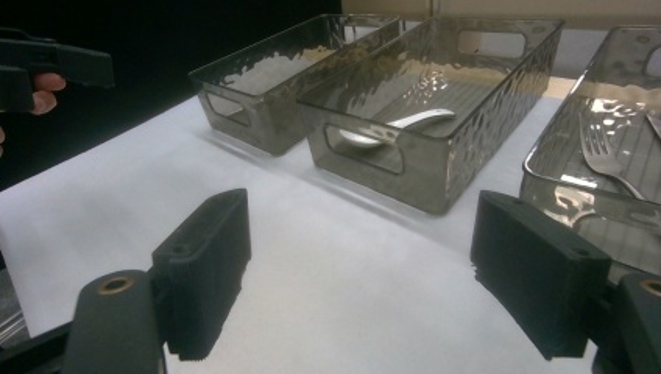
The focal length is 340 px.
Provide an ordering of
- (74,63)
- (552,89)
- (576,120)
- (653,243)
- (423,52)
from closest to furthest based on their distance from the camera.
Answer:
(653,243) → (74,63) → (576,120) → (552,89) → (423,52)

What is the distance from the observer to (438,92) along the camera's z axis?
43.1 centimetres

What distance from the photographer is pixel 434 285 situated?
231 millimetres

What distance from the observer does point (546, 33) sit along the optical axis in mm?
369

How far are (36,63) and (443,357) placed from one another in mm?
346

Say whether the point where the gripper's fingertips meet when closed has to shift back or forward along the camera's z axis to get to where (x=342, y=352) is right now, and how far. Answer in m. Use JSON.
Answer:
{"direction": "forward", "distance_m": 0.095}

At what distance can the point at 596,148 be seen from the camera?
305mm

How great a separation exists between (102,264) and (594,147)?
1.506ft

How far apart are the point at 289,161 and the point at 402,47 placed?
198 mm

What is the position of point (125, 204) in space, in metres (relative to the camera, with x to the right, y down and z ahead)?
(-0.222, 0.019, 0.366)

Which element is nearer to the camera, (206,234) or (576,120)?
(206,234)

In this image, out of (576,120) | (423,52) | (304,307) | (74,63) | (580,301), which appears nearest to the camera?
(580,301)

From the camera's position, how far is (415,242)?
0.859 ft

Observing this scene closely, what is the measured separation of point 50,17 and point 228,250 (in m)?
0.665

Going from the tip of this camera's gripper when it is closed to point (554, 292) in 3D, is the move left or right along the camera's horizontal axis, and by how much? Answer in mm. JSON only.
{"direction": "right", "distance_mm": 37}

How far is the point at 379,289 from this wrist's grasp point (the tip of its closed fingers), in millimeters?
142

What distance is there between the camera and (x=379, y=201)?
302 mm

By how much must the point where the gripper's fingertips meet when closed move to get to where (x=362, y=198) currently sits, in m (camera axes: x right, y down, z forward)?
(0.021, 0.004, 0.197)

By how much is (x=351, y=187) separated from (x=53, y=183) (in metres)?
0.386

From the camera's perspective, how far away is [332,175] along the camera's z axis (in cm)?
34.2

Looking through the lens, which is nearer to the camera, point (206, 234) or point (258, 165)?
point (206, 234)

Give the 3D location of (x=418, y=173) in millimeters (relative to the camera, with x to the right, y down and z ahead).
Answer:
(67, -10, 258)

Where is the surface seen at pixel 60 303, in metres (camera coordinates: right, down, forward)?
(-0.223, 0.096, 0.277)

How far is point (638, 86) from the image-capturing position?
13.26 inches

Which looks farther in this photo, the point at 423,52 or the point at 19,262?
the point at 423,52

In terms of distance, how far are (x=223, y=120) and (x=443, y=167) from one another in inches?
11.43

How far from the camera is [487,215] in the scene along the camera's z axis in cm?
9.2
